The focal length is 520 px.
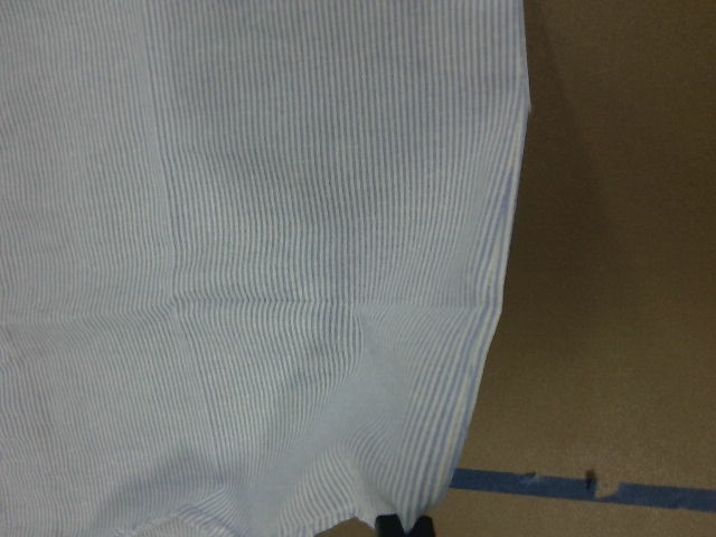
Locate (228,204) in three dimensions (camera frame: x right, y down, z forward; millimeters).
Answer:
(-57, -28, 227)

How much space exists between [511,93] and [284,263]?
11.4cm

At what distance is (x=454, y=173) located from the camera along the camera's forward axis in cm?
20.4

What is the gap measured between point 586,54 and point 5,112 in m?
0.254

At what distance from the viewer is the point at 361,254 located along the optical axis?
217mm

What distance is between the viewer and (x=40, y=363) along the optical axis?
26.5cm

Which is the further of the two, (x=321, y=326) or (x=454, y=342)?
(x=321, y=326)

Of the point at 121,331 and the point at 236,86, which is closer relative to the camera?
the point at 236,86

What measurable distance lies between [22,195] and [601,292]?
263mm

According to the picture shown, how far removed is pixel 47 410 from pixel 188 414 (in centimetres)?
8.3

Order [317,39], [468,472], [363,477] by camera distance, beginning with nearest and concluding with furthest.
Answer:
[363,477] → [317,39] → [468,472]

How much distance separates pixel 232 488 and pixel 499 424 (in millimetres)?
131

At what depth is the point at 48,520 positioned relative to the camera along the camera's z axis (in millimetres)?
278

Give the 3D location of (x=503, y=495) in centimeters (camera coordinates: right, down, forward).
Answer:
(6.4, 10.0, 22.7)

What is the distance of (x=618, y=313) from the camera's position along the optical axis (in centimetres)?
20.4

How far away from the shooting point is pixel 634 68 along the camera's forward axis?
7.35 inches

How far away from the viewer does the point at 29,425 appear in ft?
0.892

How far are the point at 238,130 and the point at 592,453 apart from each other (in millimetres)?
201

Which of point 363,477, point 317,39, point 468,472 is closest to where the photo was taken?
point 363,477

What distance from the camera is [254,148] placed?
0.217 meters

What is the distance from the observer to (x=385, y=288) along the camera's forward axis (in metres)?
0.218

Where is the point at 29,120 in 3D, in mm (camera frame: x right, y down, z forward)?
(-153, -68, 238)
